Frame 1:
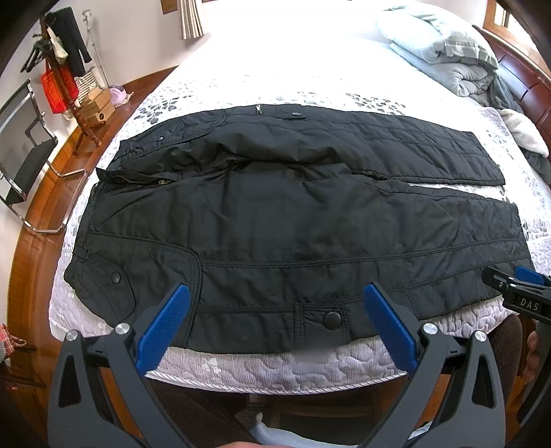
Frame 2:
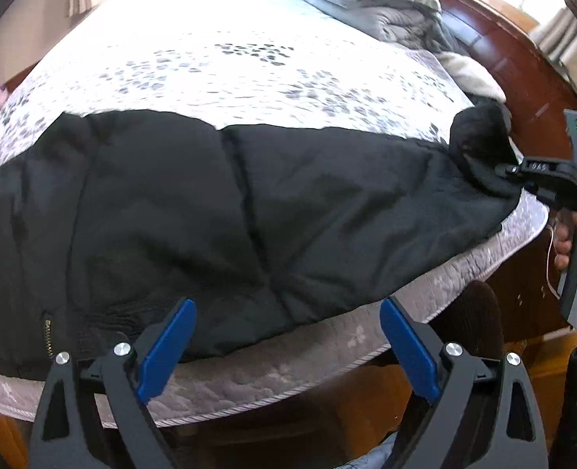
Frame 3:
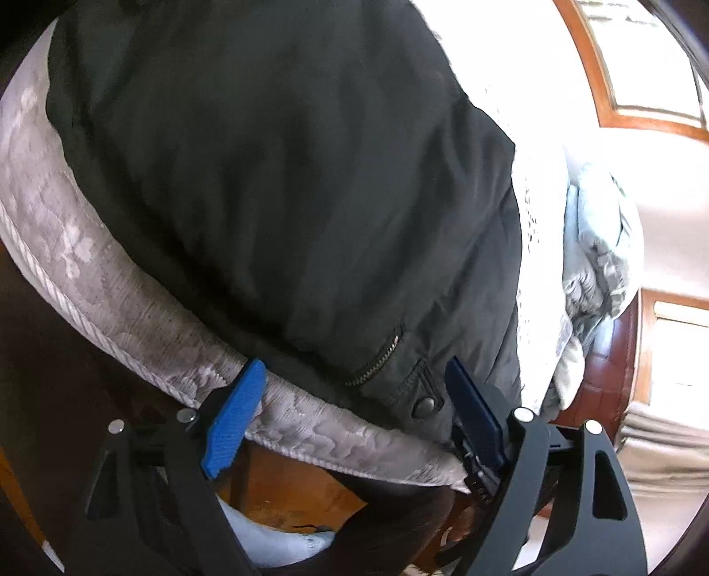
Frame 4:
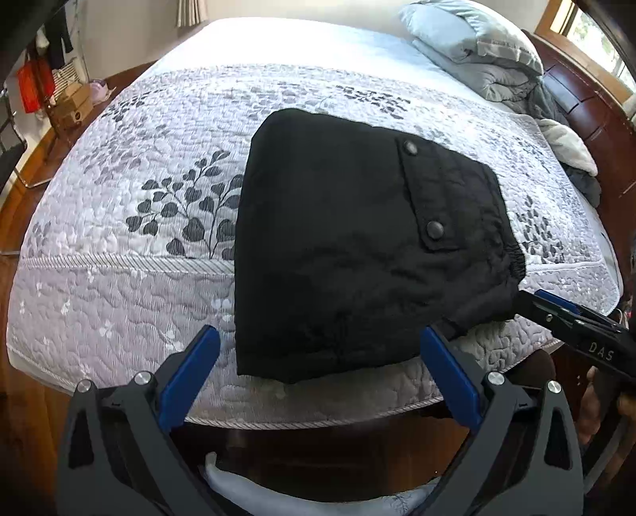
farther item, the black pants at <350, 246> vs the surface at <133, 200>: the surface at <133, 200>
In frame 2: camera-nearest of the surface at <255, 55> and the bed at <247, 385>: the bed at <247, 385>
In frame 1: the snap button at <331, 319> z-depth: 18.6 centimeters
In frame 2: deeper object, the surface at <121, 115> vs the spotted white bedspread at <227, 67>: the spotted white bedspread at <227, 67>
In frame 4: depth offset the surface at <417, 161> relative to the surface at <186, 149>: -8.3 centimeters
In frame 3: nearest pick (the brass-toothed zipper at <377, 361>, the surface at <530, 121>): the brass-toothed zipper at <377, 361>
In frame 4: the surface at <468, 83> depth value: 70.5 centimeters
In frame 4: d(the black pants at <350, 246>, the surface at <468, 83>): 113.0 centimeters
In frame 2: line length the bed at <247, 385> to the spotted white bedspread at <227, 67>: 47.0 centimeters
